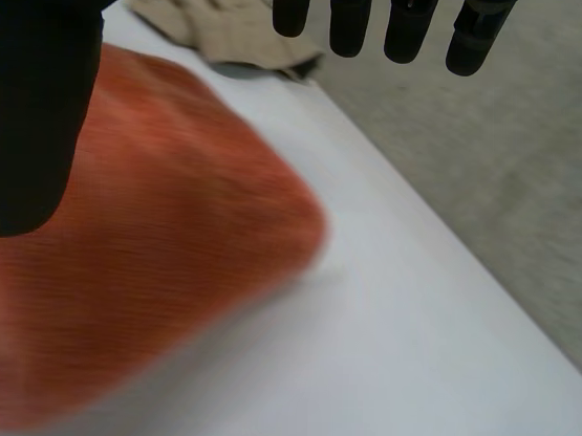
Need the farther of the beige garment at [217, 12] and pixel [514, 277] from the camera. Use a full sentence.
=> Measured from the camera, the farther of the beige garment at [217, 12] and pixel [514, 277] is pixel [514, 277].
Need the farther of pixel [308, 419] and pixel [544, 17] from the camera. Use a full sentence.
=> Measured from the camera, the farther of pixel [308, 419] and pixel [544, 17] is pixel [544, 17].
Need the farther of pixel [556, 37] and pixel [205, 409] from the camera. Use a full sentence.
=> Measured from the camera, the farther of pixel [556, 37] and pixel [205, 409] is pixel [556, 37].
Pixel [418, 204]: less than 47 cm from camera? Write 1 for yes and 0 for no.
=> 0
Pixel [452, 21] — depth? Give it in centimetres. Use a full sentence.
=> The camera sees pixel [452, 21] at a depth of 63.8 cm.
